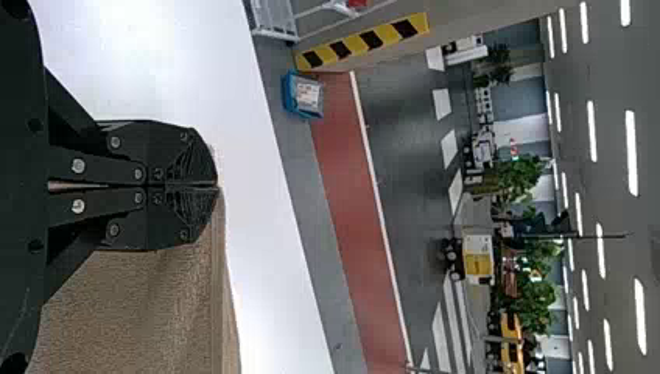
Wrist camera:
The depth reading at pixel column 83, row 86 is 0.3 meters.
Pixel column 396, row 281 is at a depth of 3.3 meters.
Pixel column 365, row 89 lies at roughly 3.1 meters from the camera.
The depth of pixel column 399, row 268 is 3.4 meters.
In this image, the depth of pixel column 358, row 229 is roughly 2.7 meters.
